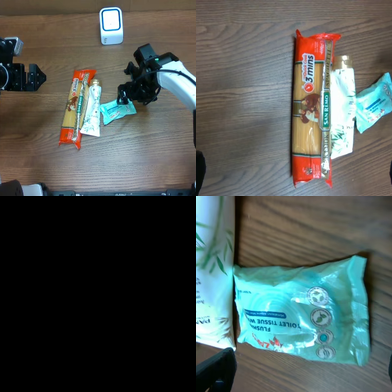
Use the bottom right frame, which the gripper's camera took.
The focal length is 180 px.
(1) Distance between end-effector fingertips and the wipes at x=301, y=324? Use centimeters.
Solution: About 3.5 cm.
